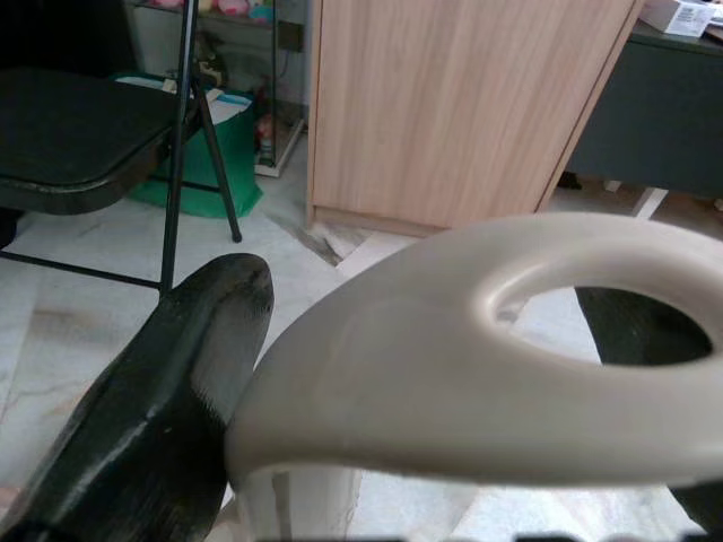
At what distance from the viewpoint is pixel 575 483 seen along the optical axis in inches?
2.36

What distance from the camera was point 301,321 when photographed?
0.086 meters

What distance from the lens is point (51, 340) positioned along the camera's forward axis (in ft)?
2.787

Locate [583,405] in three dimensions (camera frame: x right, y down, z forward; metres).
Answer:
(0.029, 0.019, 0.061)

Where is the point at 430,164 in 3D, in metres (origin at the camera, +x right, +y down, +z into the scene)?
(0.148, -0.220, 1.008)

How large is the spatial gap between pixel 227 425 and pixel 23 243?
119.5 centimetres

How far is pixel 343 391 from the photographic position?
0.228 ft

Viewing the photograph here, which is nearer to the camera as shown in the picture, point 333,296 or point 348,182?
point 333,296

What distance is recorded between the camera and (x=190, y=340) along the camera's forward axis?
6.8 cm

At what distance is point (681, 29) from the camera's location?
3.136 ft

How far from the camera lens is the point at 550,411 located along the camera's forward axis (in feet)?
0.200

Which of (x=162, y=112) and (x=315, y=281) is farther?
(x=315, y=281)

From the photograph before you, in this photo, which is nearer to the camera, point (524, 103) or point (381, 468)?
point (381, 468)

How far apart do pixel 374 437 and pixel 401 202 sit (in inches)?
40.82

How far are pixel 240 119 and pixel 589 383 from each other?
3.697ft

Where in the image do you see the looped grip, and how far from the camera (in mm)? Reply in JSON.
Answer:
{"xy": [507, 373], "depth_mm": 65}

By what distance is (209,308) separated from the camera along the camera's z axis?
7.4 cm

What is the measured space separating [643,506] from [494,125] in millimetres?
736
